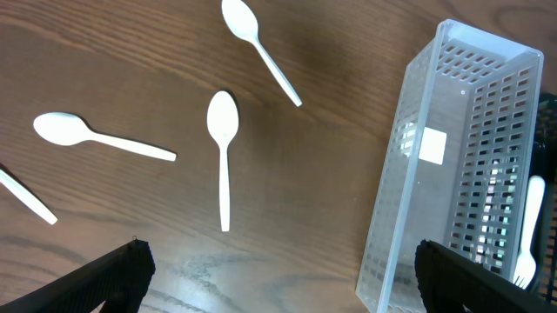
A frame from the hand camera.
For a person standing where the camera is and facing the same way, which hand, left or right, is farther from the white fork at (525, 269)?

left

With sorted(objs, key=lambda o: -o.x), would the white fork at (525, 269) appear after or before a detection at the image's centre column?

before

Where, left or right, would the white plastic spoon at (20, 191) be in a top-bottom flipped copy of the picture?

left

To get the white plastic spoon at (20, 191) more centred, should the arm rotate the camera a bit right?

no

